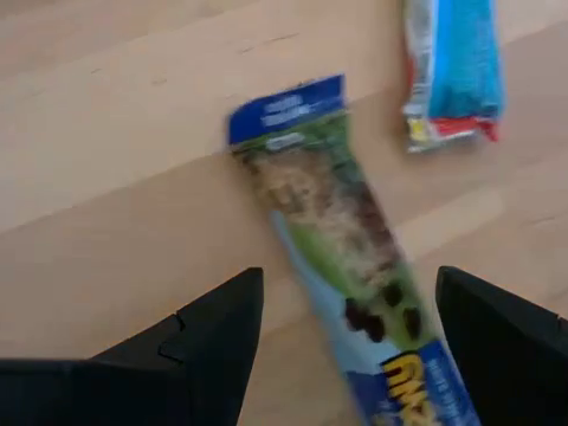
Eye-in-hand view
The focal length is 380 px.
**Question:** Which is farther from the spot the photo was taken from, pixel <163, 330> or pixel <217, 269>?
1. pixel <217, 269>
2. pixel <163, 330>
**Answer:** 1

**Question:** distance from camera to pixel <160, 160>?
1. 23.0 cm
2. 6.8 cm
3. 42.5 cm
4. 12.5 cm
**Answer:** 4

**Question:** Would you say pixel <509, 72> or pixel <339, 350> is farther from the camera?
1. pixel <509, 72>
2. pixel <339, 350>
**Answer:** 1

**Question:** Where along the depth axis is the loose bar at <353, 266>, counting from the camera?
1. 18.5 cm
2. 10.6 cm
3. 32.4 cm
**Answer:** 2

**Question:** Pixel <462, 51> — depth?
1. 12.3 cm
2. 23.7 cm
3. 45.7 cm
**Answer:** 1

